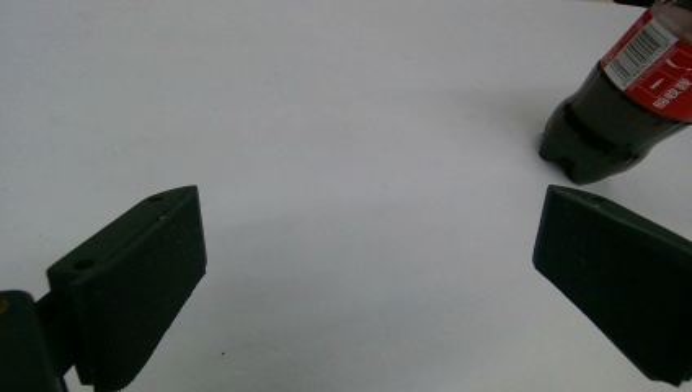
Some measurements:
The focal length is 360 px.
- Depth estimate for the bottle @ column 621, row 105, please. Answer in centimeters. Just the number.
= 20.1
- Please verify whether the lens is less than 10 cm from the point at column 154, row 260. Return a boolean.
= True
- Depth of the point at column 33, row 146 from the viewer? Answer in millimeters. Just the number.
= 163
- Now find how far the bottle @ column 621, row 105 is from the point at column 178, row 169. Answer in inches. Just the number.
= 9.6
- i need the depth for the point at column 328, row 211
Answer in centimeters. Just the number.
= 18.3
